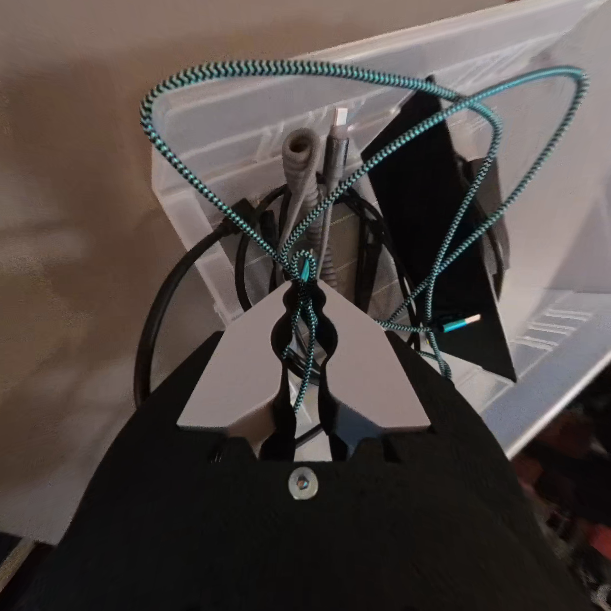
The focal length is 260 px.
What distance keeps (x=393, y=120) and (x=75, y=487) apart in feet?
1.018

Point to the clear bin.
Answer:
(529, 43)

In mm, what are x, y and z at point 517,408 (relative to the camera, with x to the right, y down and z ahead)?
(136, 66, 165)

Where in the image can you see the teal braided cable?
[231,71]

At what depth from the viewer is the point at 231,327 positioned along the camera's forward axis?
0.099 meters

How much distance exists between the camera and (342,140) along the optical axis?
4.45 inches

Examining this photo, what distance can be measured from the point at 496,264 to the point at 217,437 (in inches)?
8.77

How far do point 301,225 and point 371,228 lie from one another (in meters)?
0.104

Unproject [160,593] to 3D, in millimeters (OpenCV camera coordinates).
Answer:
(-22, 43, 38)

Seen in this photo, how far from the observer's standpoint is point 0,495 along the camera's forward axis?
0.151m

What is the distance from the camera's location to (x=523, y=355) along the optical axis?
7.81 inches

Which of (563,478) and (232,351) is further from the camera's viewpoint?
(563,478)

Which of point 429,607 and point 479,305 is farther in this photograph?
point 479,305

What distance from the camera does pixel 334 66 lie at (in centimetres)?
9.2

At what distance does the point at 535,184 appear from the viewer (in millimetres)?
284

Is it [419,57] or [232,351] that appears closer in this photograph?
[232,351]

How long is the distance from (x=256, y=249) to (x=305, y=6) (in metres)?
0.180

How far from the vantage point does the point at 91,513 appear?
0.162 feet

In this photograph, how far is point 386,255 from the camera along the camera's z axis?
22.6cm
